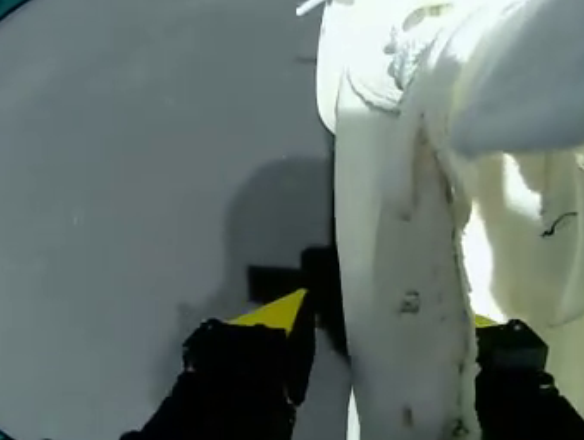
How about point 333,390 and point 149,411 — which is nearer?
point 333,390

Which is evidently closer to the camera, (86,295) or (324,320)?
(324,320)

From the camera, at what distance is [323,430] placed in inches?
6.57

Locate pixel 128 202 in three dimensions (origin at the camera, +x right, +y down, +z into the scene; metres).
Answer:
(-0.087, -0.006, 0.180)

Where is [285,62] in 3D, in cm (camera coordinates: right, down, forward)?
(-0.5, -7.1, 15.6)

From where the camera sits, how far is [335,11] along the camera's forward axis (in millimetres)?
144

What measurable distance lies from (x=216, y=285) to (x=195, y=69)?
0.103 metres

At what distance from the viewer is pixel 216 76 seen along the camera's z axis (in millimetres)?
164

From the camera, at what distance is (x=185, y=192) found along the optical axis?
0.171 metres

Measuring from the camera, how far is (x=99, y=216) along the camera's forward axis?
0.608 feet

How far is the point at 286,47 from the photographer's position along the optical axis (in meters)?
0.156

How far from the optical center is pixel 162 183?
0.174 meters

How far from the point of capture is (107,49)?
0.588 ft

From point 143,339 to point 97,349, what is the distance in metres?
0.044

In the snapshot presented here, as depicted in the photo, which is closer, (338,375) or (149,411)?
(338,375)

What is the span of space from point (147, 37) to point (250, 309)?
0.150m

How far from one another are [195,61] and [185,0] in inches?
1.54

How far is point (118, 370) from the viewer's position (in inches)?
7.56

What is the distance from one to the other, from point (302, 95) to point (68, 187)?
0.151 meters

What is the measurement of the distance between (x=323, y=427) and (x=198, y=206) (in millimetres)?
124

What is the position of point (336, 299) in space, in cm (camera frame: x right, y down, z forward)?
(1.9, 3.5, 15.9)
